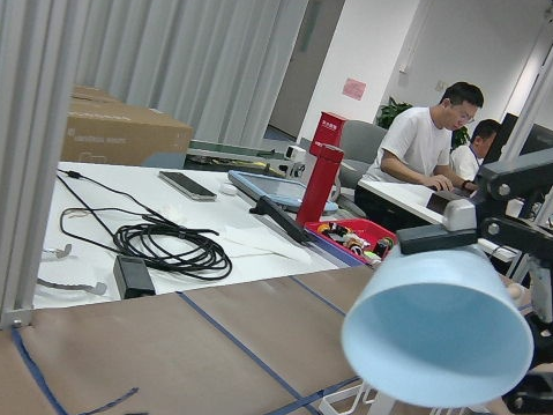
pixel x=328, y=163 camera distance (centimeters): 137
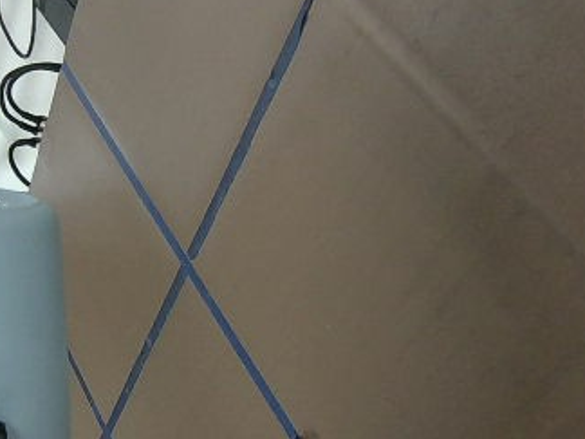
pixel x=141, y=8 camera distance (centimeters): 61
